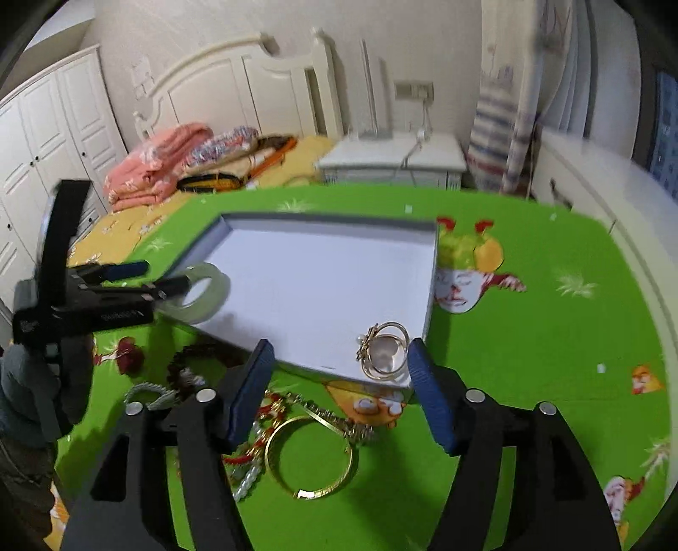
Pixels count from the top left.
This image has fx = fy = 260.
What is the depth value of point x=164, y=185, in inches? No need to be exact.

That's 40in.

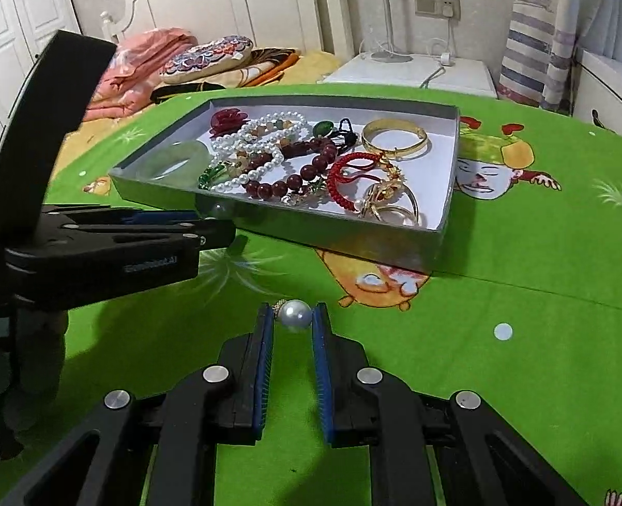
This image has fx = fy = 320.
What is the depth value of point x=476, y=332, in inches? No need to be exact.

That's 5in.

